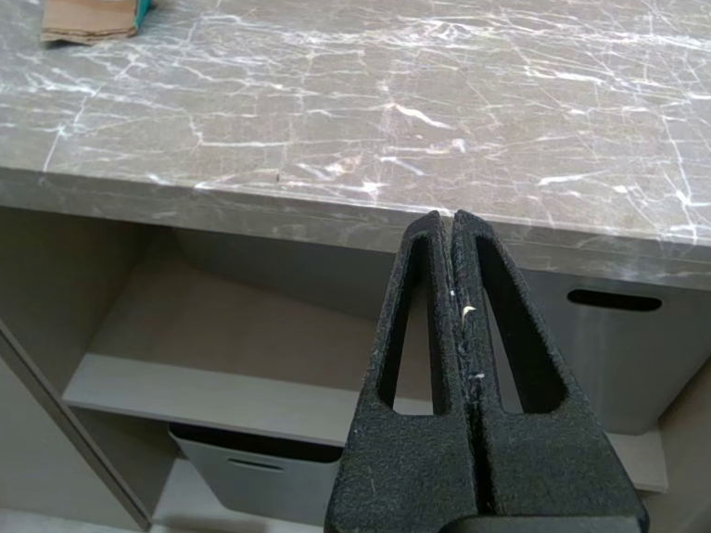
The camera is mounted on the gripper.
Compute the depth of the surface at column 167, row 391 in camera coordinates. In centimeters, please. Roughly is fine.
Answer: 77 cm
Compute the depth of the surface at column 89, row 260 in camera coordinates. In centimeters, please. Roughly is fine.
Answer: 78 cm
Give me the depth of the surface at column 643, row 425. In centimeters, please. Roughly is fine.
Answer: 69 cm
is the camera less than 80 cm away from the surface at column 512, row 196
(yes/no)
Answer: yes
Which is at less depth: the surface at column 654, row 428 or the surface at column 685, row 34?
Answer: the surface at column 685, row 34
